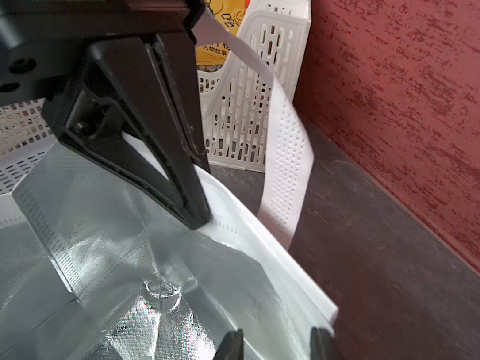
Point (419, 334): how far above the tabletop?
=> about 0 inches
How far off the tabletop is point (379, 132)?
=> about 3 inches
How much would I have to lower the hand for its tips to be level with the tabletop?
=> about 12 inches
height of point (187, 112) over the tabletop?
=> about 13 inches
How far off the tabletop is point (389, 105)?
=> about 5 inches
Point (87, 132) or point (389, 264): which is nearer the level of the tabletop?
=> point (389, 264)
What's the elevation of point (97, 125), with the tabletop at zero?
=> about 12 inches
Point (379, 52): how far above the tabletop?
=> about 8 inches
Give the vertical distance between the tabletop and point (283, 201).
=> about 11 inches
